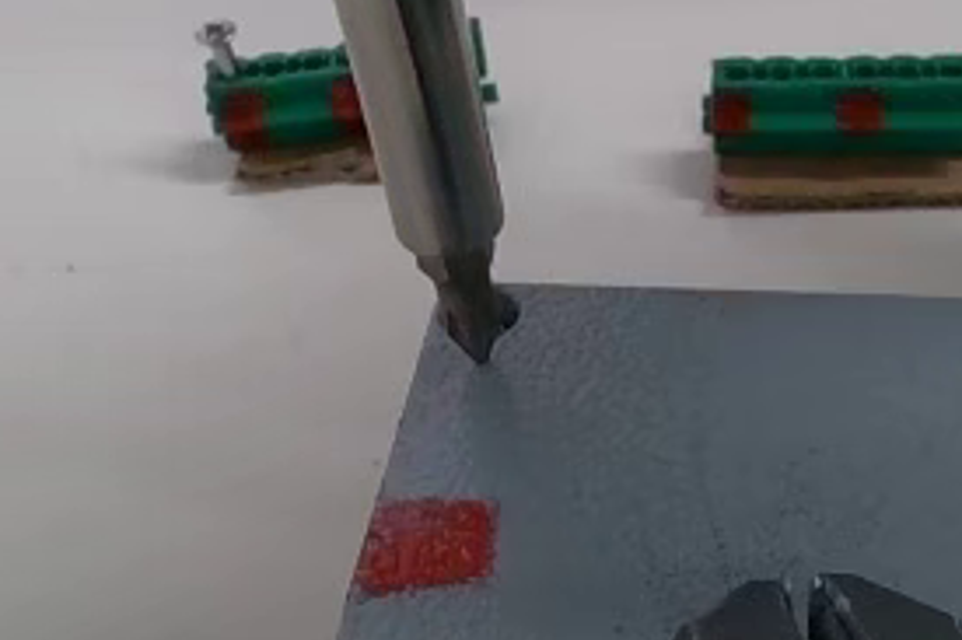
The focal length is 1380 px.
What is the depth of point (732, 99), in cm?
22.1
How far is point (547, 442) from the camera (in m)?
0.118
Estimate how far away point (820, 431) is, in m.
0.117
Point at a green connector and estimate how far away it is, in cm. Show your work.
Location: (774, 103)
Opposite edges: (852, 58), (855, 153)
Size in pixels = √((855 - 852)² + (153 - 58)²) = 95 px
True size ≈ 1.5 cm
Distance from the camera = focal length × true size / size in pixels = 1380 × 1.5 / 95 = 21.8 cm
